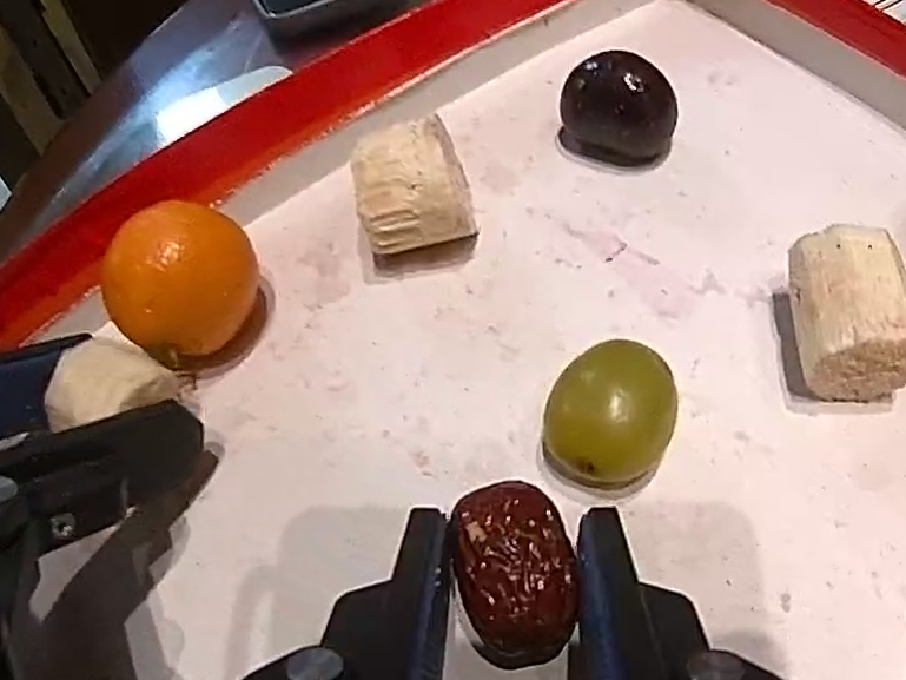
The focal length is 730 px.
distance from camera to the wrinkled red date at x=513, y=561 (centimeters)? Tell me briefly. -> It's roughly 11.0 cm from the lens.
How far back from the lens is the green grape at x=610, y=411 (centimeters)? Tell me briefly. -> Maybe 12.2 cm.
What does the green grape at x=610, y=411 measure across (centimeters)? Tell me briefly. -> Maybe 2.3 cm.
